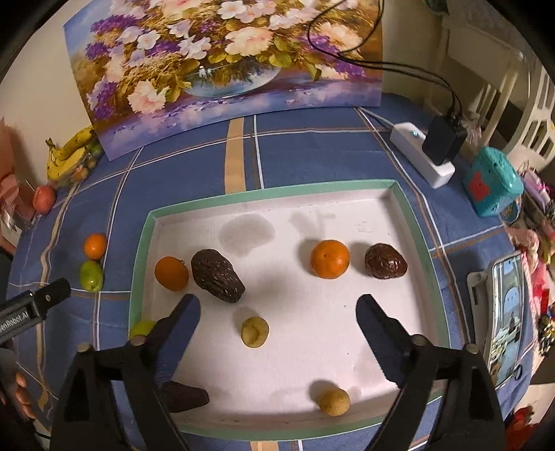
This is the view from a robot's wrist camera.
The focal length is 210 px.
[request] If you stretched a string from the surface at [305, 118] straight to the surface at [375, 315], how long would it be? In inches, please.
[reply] I'd say 13.1 inches.
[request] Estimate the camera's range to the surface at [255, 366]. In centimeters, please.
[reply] I'd say 16.3 centimeters.
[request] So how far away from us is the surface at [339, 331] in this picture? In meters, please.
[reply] The depth is 0.171 meters.
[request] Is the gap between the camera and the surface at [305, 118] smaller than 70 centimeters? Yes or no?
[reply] yes
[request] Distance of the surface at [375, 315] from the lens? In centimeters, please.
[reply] About 8.4 centimeters from the camera.
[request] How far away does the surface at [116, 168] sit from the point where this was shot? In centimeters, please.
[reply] Looks like 32.1 centimeters.
